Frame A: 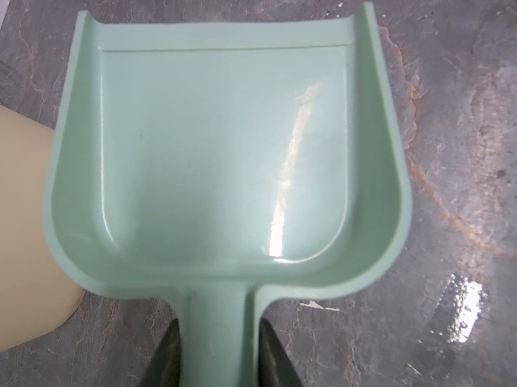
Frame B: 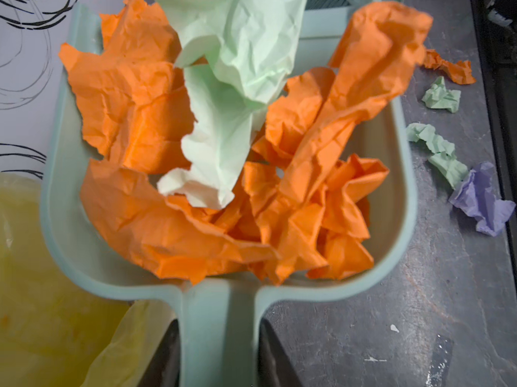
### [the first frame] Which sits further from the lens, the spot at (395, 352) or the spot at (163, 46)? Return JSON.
{"answer": "spot at (395, 352)"}

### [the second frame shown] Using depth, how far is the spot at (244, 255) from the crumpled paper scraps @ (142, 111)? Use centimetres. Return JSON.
{"answer_cm": 6.9}

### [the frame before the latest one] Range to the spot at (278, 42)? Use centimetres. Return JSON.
{"answer_cm": 13.3}

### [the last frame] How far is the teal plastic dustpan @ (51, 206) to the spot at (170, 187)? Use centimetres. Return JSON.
{"answer_cm": 4.8}

